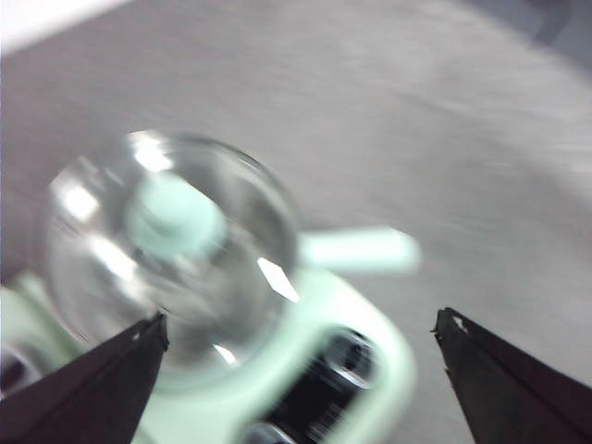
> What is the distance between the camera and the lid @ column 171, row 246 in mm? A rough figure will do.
234 mm
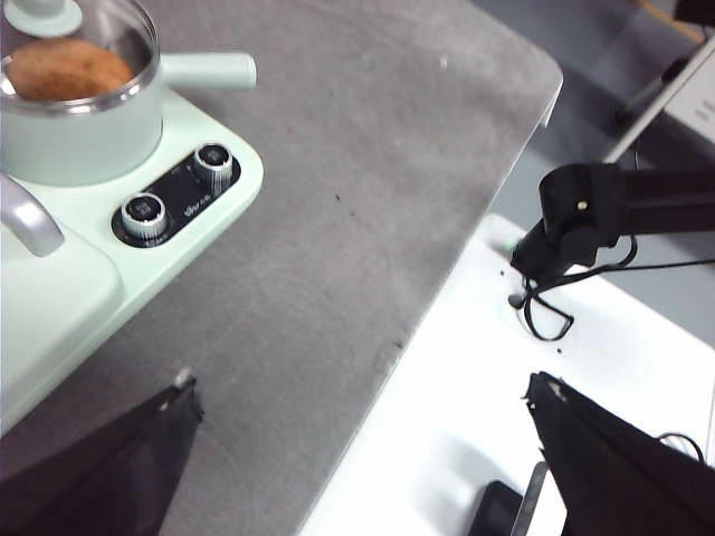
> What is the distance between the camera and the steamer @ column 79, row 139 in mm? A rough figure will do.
382 mm
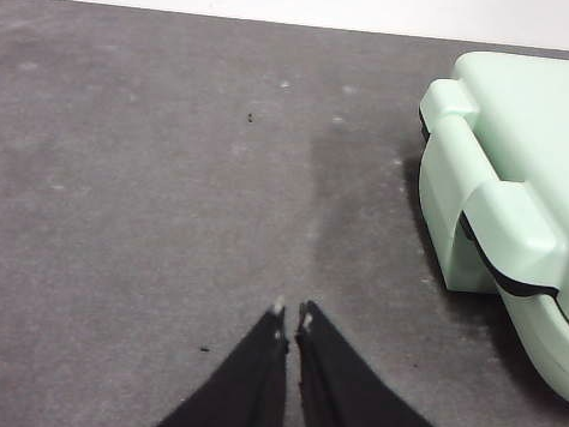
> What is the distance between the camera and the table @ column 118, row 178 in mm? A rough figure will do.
371 mm
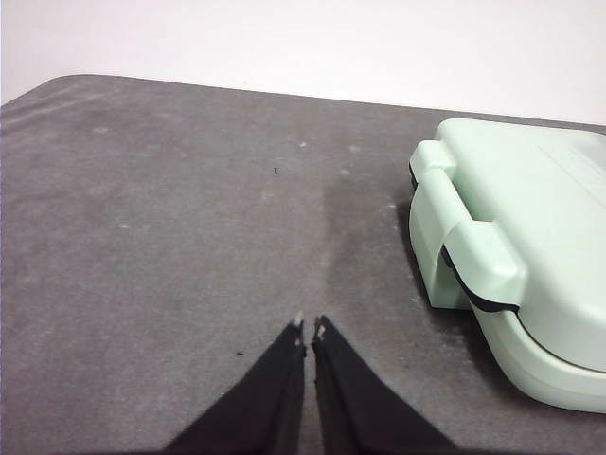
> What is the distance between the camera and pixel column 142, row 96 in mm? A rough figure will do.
627 mm
